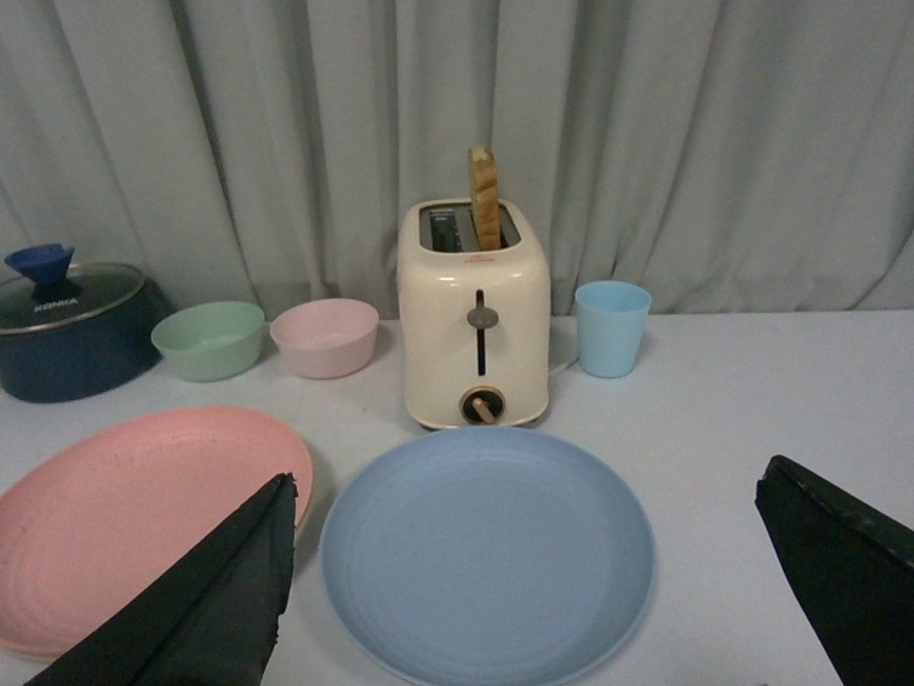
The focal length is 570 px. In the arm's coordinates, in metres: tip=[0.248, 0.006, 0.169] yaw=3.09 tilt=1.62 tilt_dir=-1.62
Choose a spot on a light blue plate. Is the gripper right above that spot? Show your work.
Light blue plate: at (487, 550)
Spot straight below the gripper: below the image
Gap right in the image ≈ 0.004 m
Gap up in the image ≈ 0.208 m
Image right, in the arm's axes = (cos(yaw), sin(yaw)) = (cos(3.09), sin(3.09)) = (-0.999, 0.052)
Image up, in the arm's axes = (-sin(yaw), cos(yaw)) = (-0.052, -0.999)
Move = gap right × image right + gap up × image up = 0.004 × (-0.999, 0.052) + 0.208 × (-0.052, -0.999) = (-0.015, -0.208) m
Goal = tip + move = (0.248, 0.006) + (-0.015, -0.208) = (0.233, -0.202) m
Length of the move = √((-0.015)² + (-0.208)²) = 0.209 m
Lined up (within 0.02 m)? 0.209 ≥ 0.02, so no
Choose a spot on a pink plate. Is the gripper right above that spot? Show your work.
Pink plate: at (116, 508)
Spot straight below the gripper: below the image
Gap right in the image ≈ -0.283 m
Gap up in the image ≈ 0.254 m
Image right, in the arm's axes = (cos(yaw), sin(yaw)) = (cos(3.09), sin(3.09)) = (-0.999, 0.052)
Image up, in the arm's axes = (-sin(yaw), cos(yaw)) = (-0.052, -0.999)
Move = gap right × image right + gap up × image up = -0.283 × (-0.999, 0.052) + 0.254 × (-0.052, -0.999) = (0.270, -0.268) m
Goal = tip + move = (0.248, 0.006) + (0.270, -0.268) = (0.518, -0.262) m
Length of the move = √(0.270² + (-0.268)²) = 0.380 m
Lined up (within 0.02 m)? 0.380 ≥ 0.02, so no
